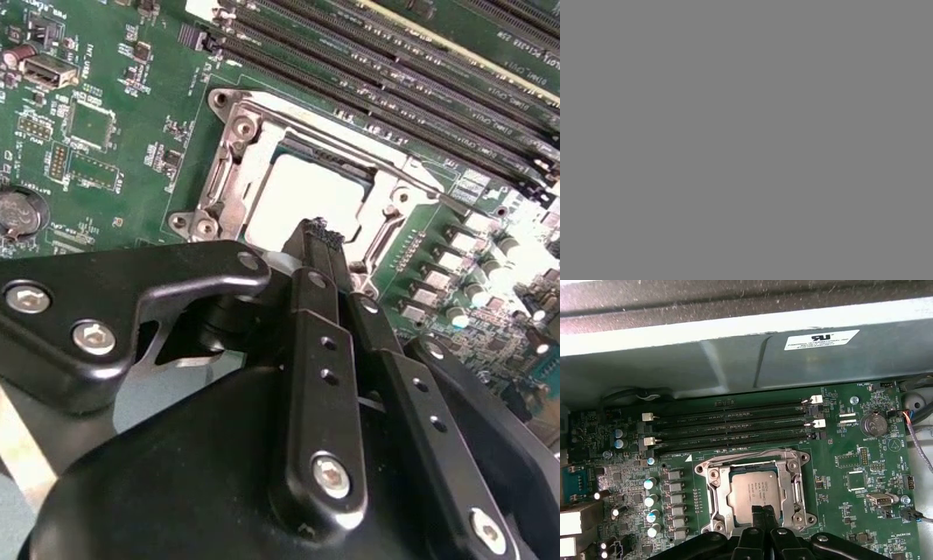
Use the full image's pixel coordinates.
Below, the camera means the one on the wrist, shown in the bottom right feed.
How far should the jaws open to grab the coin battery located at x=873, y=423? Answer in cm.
2.3cm
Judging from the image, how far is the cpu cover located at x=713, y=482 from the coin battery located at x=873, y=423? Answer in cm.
15.1cm
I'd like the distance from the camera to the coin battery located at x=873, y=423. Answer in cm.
20.4cm
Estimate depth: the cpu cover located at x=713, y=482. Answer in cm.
20.2cm
